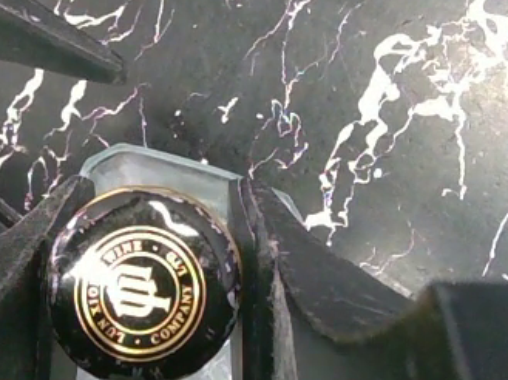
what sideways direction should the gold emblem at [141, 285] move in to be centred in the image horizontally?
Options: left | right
right

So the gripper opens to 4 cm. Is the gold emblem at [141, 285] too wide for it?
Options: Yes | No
No

